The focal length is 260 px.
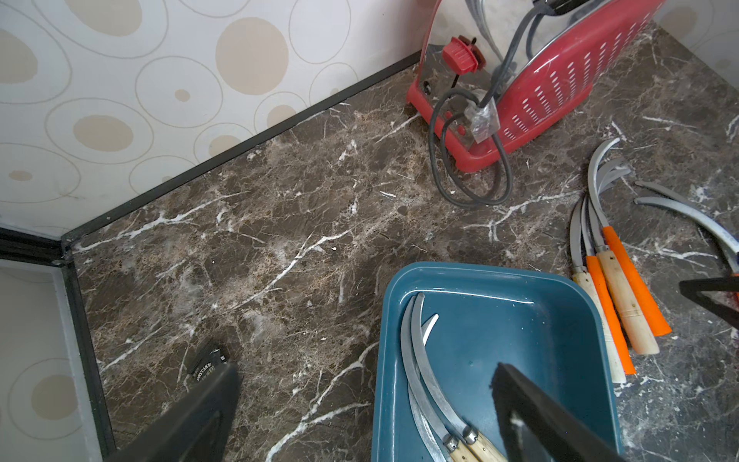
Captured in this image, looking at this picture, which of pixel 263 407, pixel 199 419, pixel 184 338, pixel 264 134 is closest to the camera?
pixel 199 419

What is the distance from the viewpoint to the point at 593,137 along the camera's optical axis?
437 mm

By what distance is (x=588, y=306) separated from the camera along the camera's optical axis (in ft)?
0.971

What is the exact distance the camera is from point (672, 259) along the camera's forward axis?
381mm

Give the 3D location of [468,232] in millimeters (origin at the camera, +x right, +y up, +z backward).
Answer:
(158, -3, -398)

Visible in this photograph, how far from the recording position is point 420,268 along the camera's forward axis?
313 mm

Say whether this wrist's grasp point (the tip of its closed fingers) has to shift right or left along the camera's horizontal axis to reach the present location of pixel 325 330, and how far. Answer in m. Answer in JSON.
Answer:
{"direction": "left", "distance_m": 0.058}

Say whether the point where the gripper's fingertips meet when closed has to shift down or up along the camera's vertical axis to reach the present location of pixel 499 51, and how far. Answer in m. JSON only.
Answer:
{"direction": "up", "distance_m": 0.236}

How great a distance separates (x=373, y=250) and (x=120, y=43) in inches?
14.92

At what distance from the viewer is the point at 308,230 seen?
40.4 cm

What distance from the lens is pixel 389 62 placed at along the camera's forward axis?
51.3cm

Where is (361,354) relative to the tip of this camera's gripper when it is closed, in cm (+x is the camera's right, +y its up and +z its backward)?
(-0.7, -10.9, -25.8)

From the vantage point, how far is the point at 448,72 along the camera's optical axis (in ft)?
1.137

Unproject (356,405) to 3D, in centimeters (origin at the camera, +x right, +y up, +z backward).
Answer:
(-1.2, -21.3, -33.6)

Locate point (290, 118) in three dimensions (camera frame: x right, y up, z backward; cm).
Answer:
(-14.3, 19.7, -48.6)

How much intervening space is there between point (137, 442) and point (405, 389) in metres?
0.327

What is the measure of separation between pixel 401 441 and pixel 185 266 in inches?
14.94

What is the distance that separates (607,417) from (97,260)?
0.695 metres

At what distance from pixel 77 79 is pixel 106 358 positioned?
13.25 inches

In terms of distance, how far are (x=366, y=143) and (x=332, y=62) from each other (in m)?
0.149

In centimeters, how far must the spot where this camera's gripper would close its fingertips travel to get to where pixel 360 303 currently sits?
28.0

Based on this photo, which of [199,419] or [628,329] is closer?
[199,419]

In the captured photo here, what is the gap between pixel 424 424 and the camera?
319 millimetres

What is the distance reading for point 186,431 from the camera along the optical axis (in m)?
0.067

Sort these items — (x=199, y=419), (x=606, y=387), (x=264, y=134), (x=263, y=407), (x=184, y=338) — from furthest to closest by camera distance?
(x=264, y=134) → (x=184, y=338) → (x=263, y=407) → (x=606, y=387) → (x=199, y=419)
